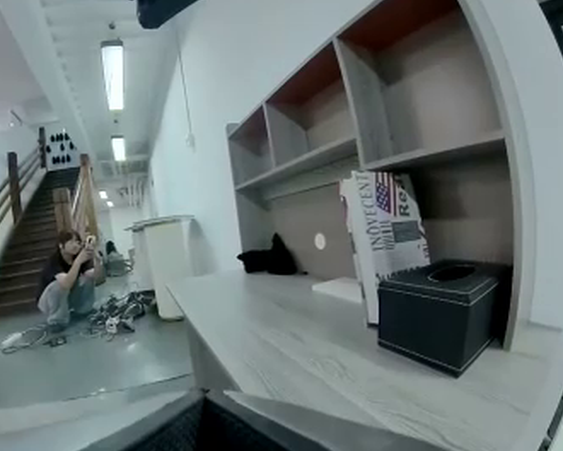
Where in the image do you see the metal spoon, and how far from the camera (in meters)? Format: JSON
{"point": null, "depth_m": null}
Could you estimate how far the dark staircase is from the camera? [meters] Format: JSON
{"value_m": 2.50}
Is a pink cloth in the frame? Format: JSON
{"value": false}
